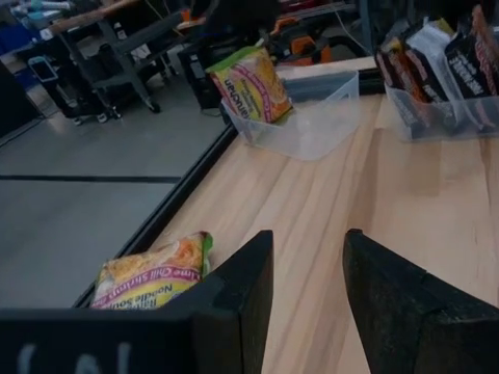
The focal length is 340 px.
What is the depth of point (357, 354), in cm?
25.9
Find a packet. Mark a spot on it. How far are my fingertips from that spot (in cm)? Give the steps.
Where the fingertips would meet: pixel (314, 248), depth ≈ 11.0 cm
Packet: pixel (244, 77), depth ≈ 53.4 cm
Forward = object depth - fingertip depth = 53.4 - 11.0 = 42.4 cm
Right of the fingertips ≈ -7.1 cm
Down from the fingertips ≈ -19.8 cm
Straight-line distance = √(forward² + right² + down²) = √(42.4² + (-7.1)² + (-19.8)²) = 47.3 cm
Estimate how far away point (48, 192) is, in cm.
266.5
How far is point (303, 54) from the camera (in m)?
2.203
